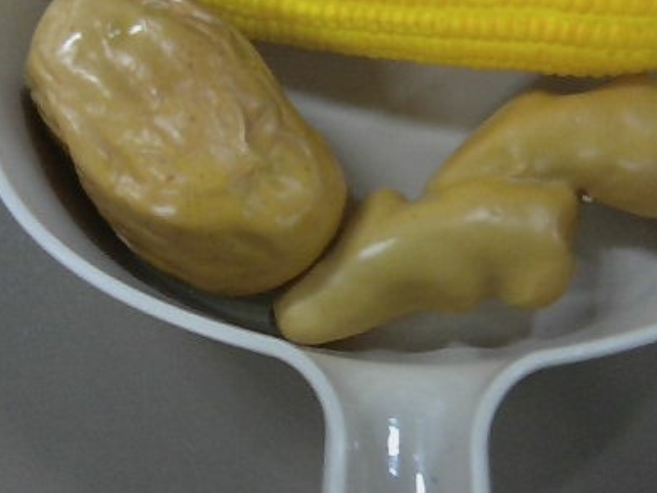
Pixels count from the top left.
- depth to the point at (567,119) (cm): 20.4
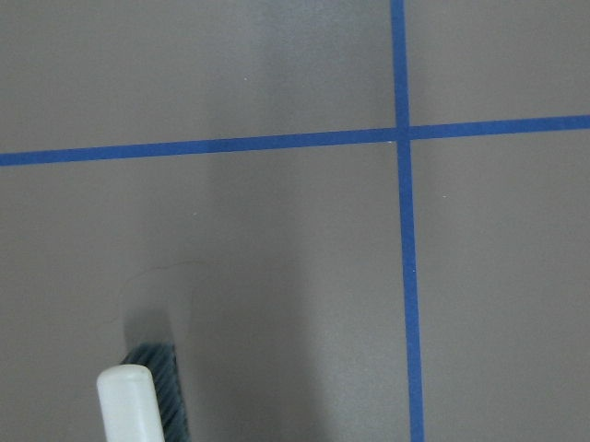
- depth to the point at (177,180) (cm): 33.1
